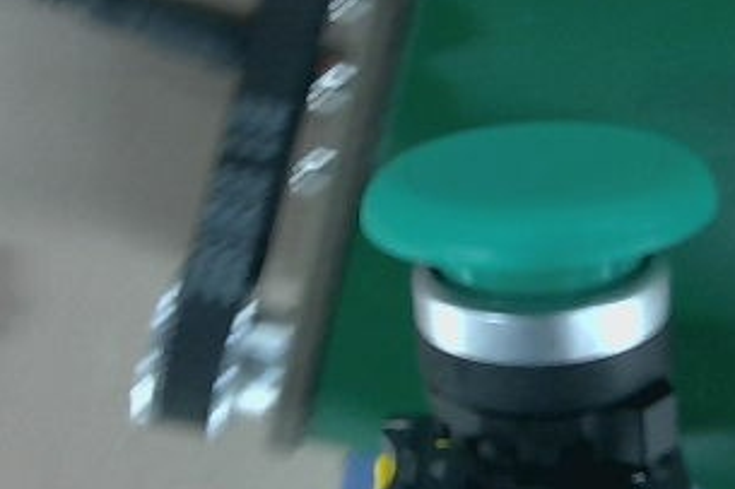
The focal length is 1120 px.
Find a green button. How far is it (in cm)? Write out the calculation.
Pixel: (519, 210)
Endpoints: (362, 209), (714, 209)
Apparent span = 714 - 362 = 352 px
Physical span ≈ 4.6 cm
Depth = focal length × physical span / apparent span = 1120 × 4.6 / 352 = 14.6 cm
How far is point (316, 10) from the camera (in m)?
0.19
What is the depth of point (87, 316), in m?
0.25
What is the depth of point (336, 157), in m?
0.18
